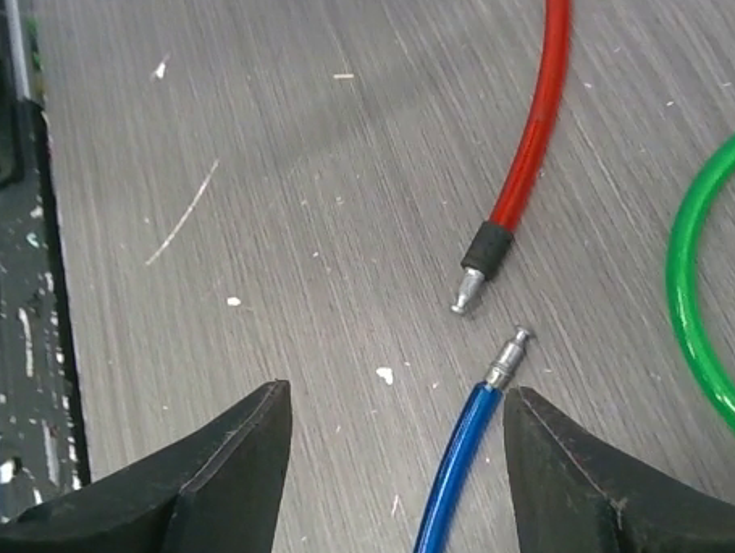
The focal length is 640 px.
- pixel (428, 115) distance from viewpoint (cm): 37
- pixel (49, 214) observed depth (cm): 46
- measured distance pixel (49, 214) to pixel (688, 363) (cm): 42
